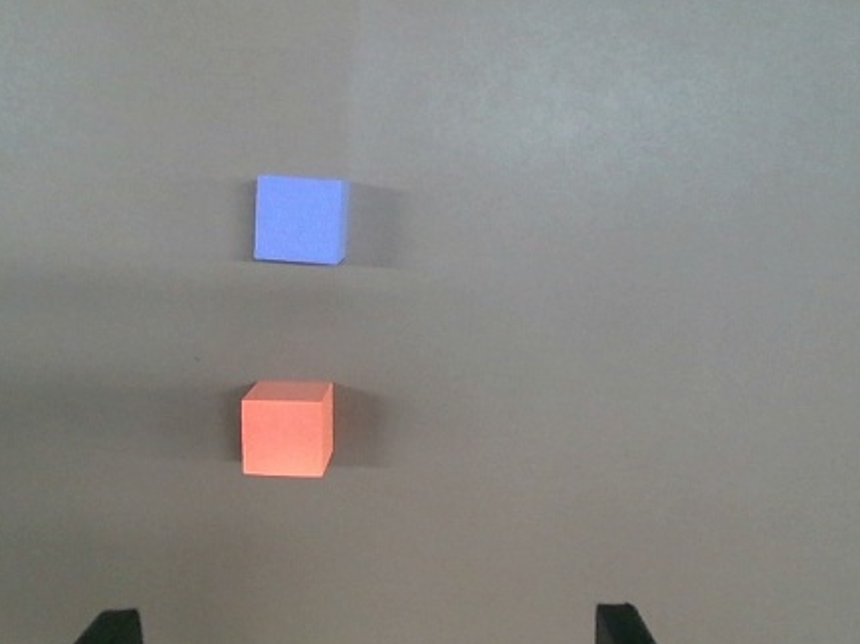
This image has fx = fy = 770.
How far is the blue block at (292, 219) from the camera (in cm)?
55.0
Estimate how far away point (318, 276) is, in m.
0.622
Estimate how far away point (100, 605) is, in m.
0.689
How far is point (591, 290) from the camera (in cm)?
61.9
